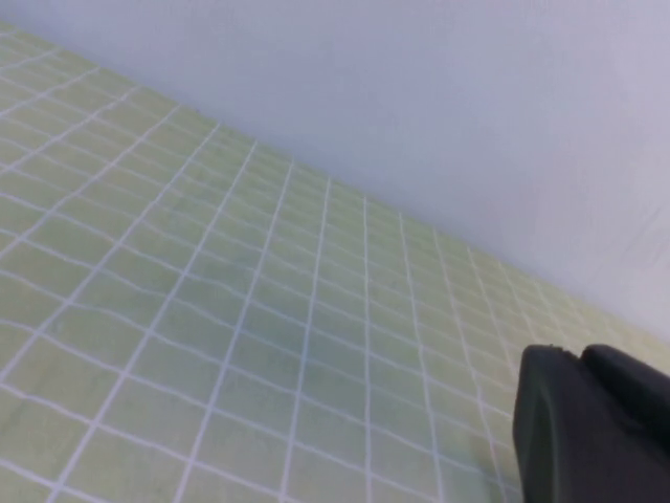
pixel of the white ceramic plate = not in view
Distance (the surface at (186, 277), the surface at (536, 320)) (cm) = 41.6
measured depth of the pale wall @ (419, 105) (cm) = 73.4
